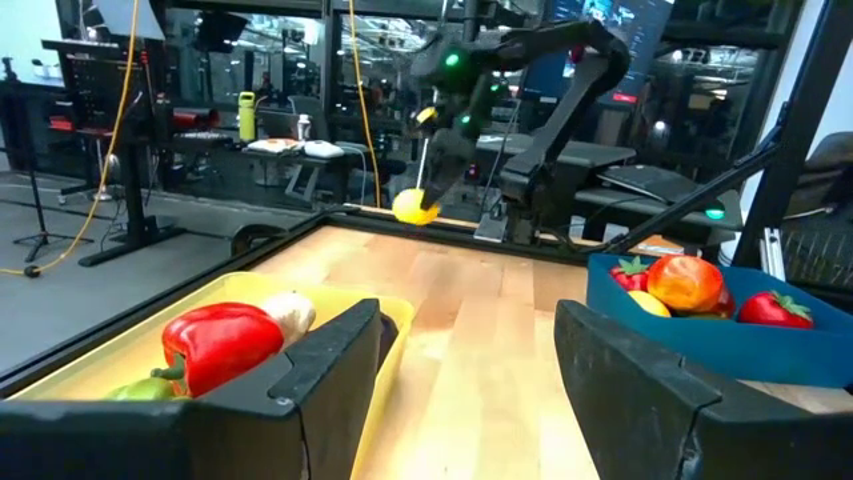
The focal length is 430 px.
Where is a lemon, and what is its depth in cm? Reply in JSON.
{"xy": [407, 211], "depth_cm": 59.7}
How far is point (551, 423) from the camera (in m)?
0.36
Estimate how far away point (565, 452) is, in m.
0.33
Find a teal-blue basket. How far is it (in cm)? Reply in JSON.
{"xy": [751, 352], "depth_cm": 43.1}
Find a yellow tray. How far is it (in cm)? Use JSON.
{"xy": [120, 362], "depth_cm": 33.5}
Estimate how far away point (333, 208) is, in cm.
86.1
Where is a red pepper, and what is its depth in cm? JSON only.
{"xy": [223, 338], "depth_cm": 30.5}
